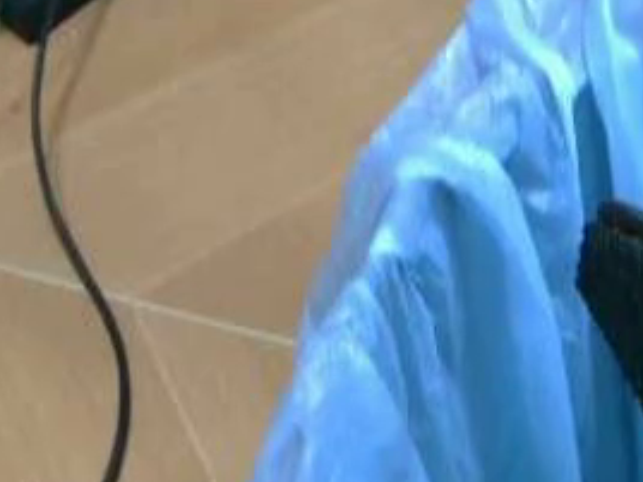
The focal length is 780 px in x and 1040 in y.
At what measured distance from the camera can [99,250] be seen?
1.649 feet

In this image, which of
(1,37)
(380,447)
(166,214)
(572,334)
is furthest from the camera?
(1,37)

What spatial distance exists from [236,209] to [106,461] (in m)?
0.16

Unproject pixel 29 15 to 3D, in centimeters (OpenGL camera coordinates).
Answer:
(-24.0, 14.0, -61.1)

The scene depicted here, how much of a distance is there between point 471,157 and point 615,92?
4.2 cm

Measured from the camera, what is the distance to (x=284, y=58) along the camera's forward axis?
0.62 meters

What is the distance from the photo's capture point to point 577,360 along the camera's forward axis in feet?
0.68

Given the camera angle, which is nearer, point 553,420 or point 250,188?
point 553,420

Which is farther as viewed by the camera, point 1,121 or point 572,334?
point 1,121

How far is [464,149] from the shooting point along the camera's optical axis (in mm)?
189

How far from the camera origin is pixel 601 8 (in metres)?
0.20

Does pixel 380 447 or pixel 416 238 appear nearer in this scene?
pixel 380 447

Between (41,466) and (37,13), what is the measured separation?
317 mm

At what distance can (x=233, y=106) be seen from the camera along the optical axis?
58.3 cm

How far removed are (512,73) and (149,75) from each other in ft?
1.46

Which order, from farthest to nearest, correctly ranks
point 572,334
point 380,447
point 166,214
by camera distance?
point 166,214 > point 572,334 > point 380,447

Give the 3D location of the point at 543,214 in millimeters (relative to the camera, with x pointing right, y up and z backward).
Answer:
(54, 5, -201)

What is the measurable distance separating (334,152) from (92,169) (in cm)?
17.5

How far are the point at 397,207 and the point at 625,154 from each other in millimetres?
63

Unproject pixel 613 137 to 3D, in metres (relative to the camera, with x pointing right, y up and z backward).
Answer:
(0.072, 0.019, -0.203)

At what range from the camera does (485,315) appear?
0.625ft

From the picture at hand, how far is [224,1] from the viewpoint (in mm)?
657

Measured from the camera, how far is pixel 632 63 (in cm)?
20.3
